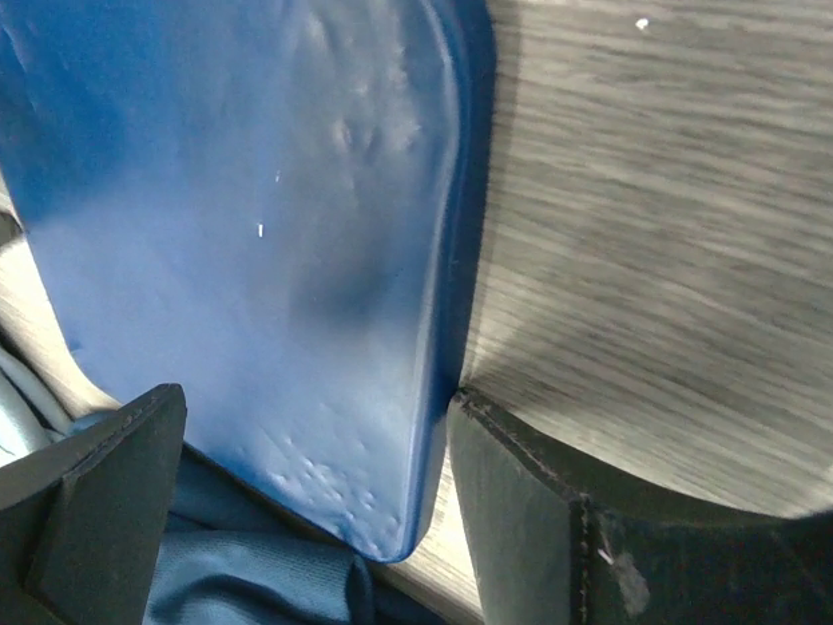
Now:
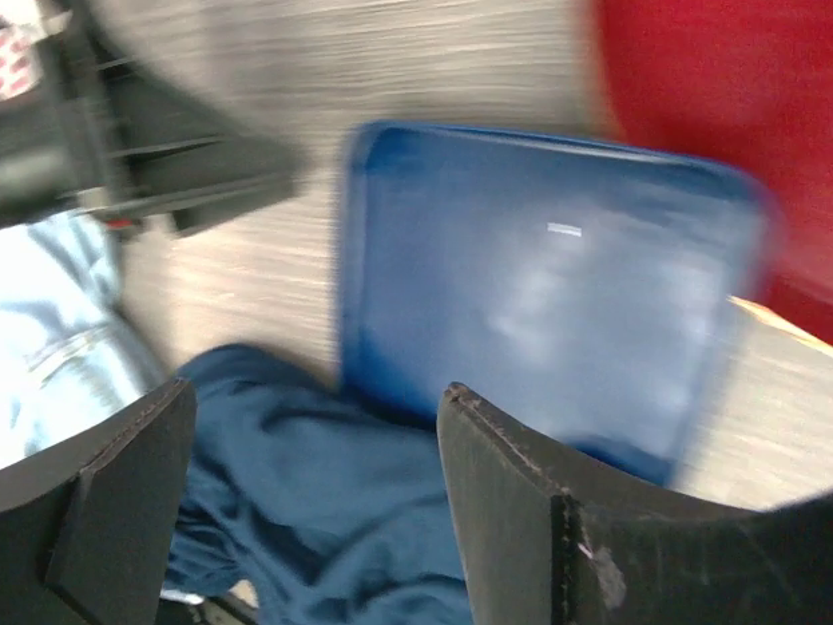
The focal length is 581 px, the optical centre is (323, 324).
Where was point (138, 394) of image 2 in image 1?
[28, 447]
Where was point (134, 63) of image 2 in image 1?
out of view
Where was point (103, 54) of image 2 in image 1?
out of view
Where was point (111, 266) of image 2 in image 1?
out of view
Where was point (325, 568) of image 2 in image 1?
out of view
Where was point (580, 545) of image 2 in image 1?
on the gripper
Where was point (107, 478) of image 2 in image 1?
on the gripper
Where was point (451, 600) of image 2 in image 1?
out of view
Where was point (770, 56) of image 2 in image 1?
out of view
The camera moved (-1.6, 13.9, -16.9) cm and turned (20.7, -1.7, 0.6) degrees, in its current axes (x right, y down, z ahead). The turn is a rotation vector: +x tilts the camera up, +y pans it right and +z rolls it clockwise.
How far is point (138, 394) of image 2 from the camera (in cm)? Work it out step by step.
In image 1: (28, 447)
Lens distortion: small
Corrected for the turn = (28, 447) rotated by (-20.7, 1.7, -0.6) degrees = (7, 696)
Shift in y = 696 - 394 = 302 px
Pixels from centre = 696 - 324 = 372 px
Depth = (focal length * move down - pixels from centre * move ahead) / shift = (581 * 13.9 - 372 * (-16.9)) / 302 = (8075.9 - (-6286.8)) / 302 = 14362.7 / 302 = 47.6 cm
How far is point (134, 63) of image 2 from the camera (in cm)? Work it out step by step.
In image 1: out of view, so can't triangulate
Depth: about 24.0 cm
